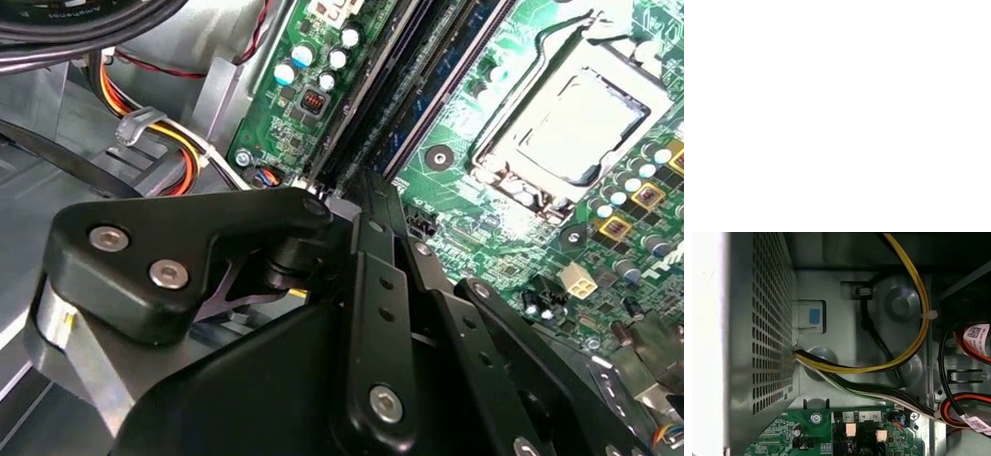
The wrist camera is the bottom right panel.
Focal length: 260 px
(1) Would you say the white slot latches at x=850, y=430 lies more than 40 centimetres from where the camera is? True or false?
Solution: false
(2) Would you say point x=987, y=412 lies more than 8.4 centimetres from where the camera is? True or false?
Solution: true
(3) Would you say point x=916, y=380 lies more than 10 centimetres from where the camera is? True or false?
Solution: true
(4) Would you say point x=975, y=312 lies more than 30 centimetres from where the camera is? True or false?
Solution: false
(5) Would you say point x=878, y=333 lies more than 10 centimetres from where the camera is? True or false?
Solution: true
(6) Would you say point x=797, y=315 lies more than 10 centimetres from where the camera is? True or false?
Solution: true
